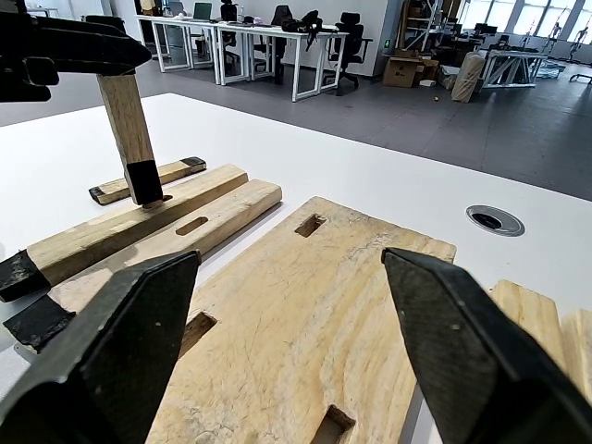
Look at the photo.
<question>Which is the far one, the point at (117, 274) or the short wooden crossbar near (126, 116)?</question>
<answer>short wooden crossbar near (126, 116)</answer>
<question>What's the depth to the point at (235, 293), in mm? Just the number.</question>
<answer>184</answer>
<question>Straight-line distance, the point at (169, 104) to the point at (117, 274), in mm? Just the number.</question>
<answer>647</answer>
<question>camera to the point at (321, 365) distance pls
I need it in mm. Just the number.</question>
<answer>150</answer>
